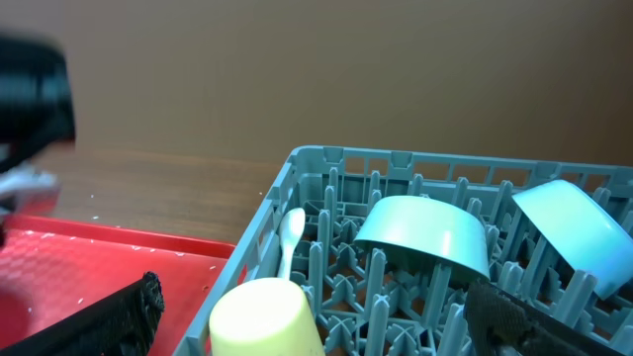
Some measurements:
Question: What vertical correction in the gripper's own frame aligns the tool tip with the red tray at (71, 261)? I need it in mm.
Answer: Down: 176 millimetres

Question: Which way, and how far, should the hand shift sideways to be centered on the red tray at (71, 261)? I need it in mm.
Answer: Left: 288 millimetres

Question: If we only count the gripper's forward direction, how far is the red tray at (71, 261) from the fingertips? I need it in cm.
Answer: About 22.7 centimetres

